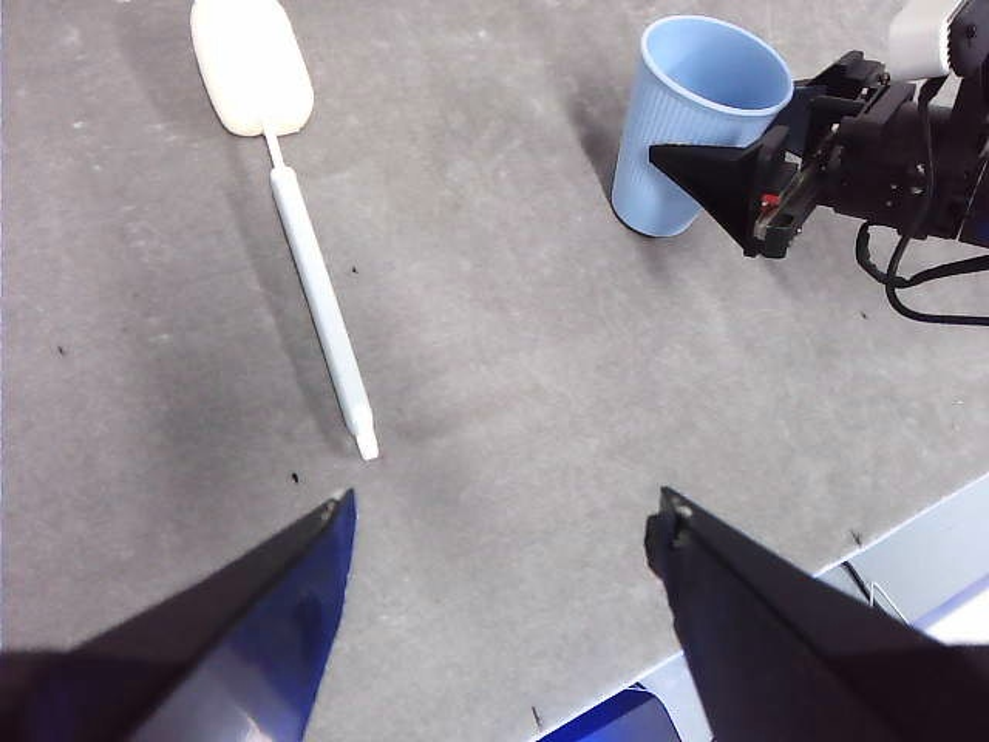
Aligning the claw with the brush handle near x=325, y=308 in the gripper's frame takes 92 millimetres to the left and 23 millimetres down.
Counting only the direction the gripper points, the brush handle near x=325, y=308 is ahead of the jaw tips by 230 millimetres.
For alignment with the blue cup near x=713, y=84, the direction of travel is right.
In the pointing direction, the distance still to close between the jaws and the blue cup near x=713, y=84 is 326 millimetres.
